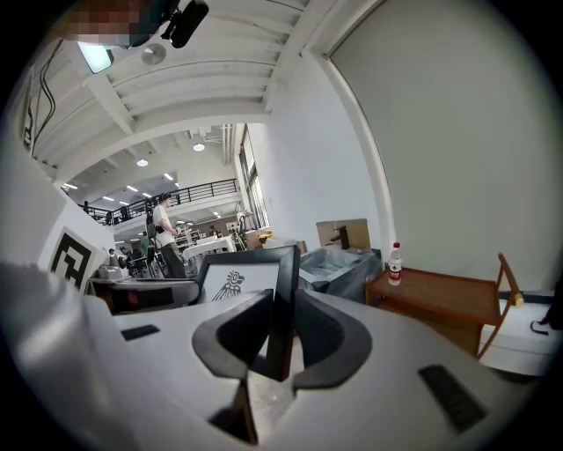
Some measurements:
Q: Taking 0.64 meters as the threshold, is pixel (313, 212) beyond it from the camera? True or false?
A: True
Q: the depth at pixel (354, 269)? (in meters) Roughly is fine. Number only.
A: 0.64
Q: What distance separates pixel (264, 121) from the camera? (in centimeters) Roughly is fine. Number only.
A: 183
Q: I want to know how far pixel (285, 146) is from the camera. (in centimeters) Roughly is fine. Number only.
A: 162
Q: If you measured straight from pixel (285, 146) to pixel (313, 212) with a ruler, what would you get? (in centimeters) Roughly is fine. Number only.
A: 97
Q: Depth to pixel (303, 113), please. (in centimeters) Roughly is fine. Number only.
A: 110
